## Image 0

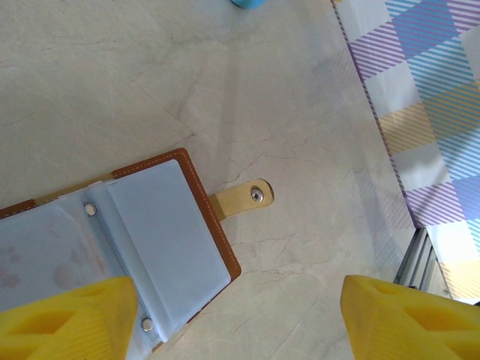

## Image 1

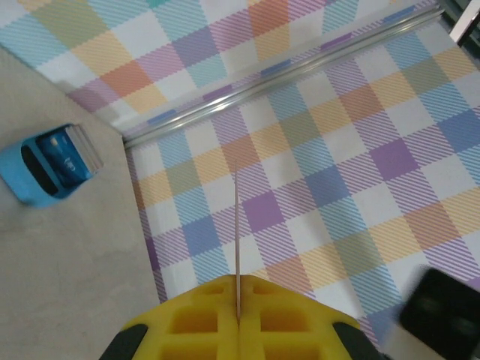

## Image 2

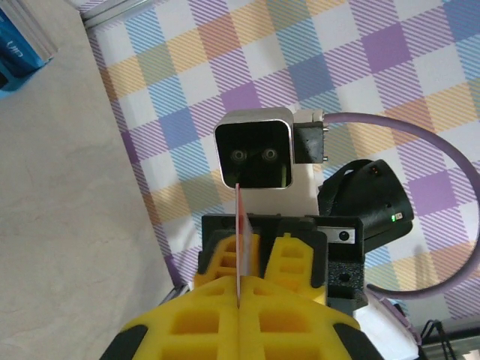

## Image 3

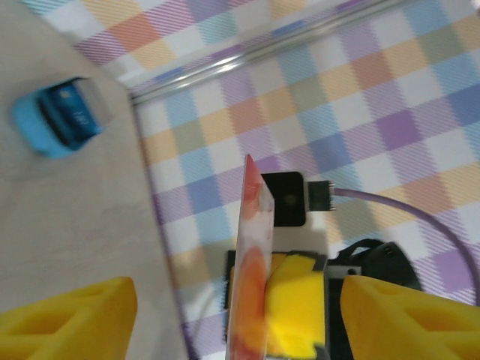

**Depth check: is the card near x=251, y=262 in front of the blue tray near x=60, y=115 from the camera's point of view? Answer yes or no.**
yes

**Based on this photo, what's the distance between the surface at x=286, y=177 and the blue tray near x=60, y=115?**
about 44.3 cm

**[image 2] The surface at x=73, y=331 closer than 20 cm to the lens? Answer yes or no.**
no

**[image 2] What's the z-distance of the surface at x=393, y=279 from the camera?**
about 72.2 cm

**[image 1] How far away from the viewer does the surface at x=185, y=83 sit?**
about 76.5 cm

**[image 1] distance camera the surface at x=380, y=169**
about 74.2 cm

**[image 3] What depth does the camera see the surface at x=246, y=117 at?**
about 82.9 cm

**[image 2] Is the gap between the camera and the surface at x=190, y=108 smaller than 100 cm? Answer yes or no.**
yes

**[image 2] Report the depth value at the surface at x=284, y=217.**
about 17.5 cm

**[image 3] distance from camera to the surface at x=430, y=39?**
about 77.0 cm

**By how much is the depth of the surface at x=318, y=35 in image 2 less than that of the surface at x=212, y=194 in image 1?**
11.7 cm

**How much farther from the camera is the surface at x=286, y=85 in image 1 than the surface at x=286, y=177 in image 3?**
63.5 cm

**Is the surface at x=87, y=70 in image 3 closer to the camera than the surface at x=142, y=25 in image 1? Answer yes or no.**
no

